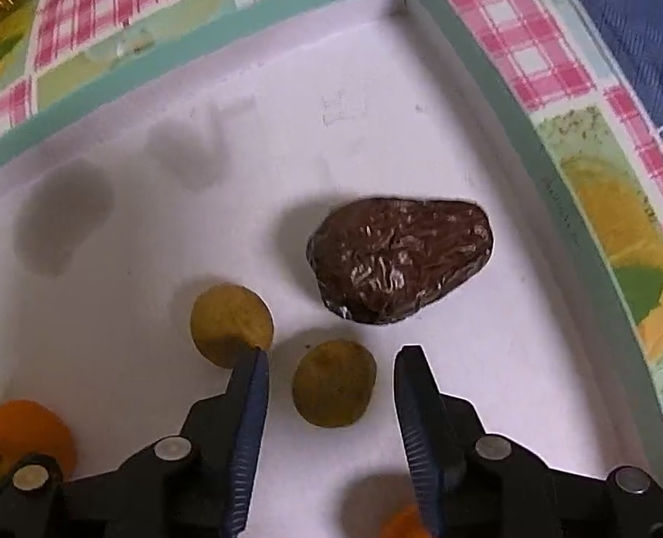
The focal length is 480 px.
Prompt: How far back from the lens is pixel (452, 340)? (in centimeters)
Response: 14.6 cm

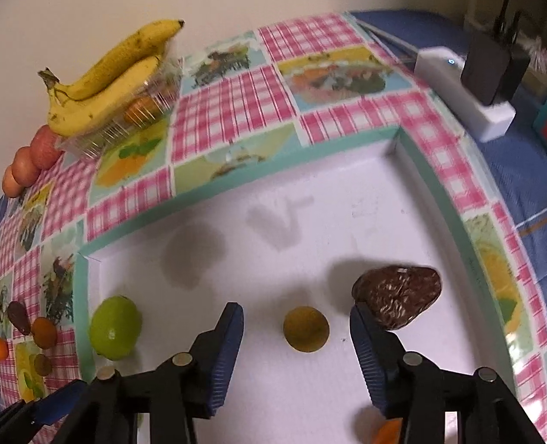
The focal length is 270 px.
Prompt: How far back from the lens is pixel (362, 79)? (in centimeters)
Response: 22.2 cm

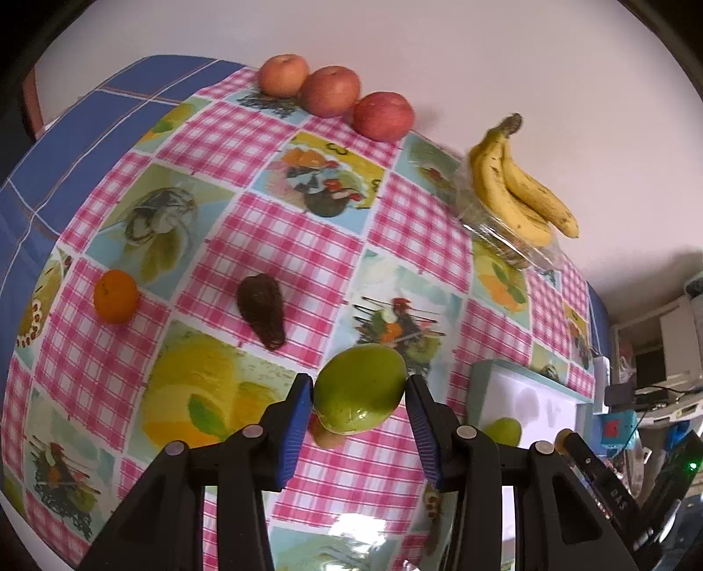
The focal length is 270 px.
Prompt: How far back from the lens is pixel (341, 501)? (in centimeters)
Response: 17.4 cm

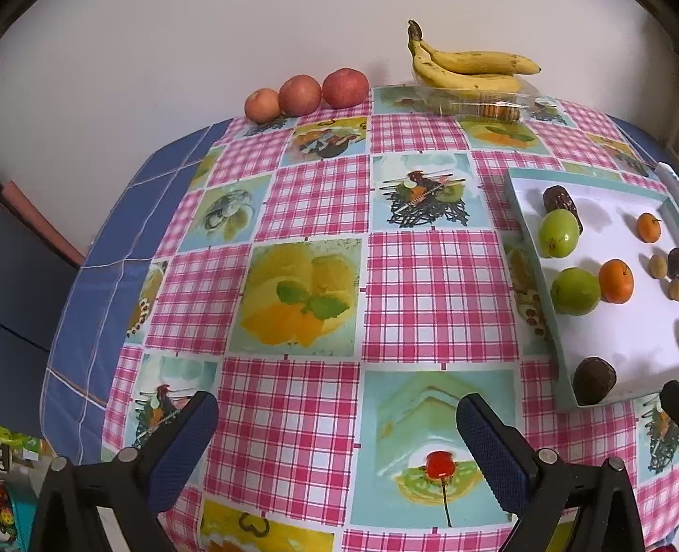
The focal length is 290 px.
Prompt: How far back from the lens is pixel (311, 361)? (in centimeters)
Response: 21.5 cm

